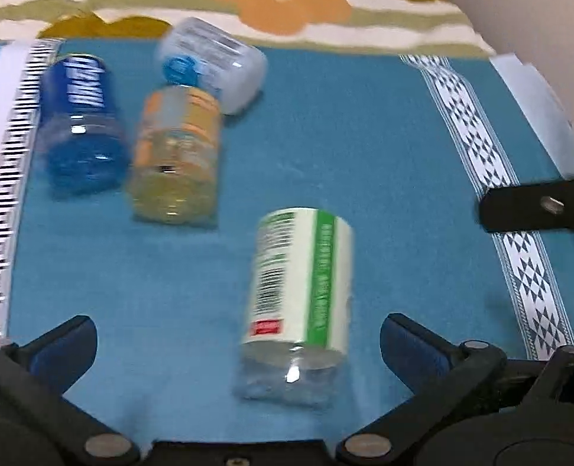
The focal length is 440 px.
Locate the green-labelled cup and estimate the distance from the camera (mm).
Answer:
[298,282], 236 mm

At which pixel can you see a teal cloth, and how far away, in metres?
[366, 140], 0.385 metres

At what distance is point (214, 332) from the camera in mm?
272

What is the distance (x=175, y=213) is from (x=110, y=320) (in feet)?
0.272

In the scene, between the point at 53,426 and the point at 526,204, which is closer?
the point at 53,426

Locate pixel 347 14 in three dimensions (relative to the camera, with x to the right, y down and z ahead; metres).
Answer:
(0.130, -0.430, 0.795)

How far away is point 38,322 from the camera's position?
0.795 ft

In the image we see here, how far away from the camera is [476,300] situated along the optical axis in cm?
33.3

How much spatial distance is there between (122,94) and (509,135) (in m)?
0.409

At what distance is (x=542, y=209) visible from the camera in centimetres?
15.0

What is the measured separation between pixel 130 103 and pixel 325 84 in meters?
0.186

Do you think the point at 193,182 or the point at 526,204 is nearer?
the point at 526,204

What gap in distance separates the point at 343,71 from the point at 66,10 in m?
0.554

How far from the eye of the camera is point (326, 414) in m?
0.264

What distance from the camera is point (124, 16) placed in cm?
66.6

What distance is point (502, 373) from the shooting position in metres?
0.091

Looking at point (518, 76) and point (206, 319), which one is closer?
point (206, 319)

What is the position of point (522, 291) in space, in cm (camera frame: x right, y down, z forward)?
(20.9, 5.2, 35.0)

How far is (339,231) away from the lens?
0.258 metres
